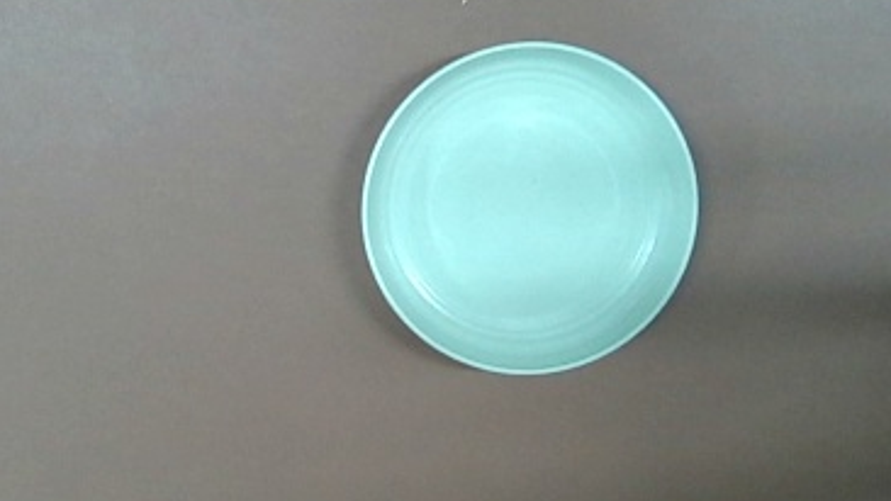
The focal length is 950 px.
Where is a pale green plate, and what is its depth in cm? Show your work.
Location: (531, 181)
Edges: (363, 207), (697, 207)
Size in the image = 697 − 363 = 334 px
Real size ≈ 18.4 cm
Depth = focal length × real size ÷ size in the image = 950 × 18.4 ÷ 334 = 52.3 cm
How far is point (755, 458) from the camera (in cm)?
55.4
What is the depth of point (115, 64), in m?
0.538
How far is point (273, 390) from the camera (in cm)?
56.2
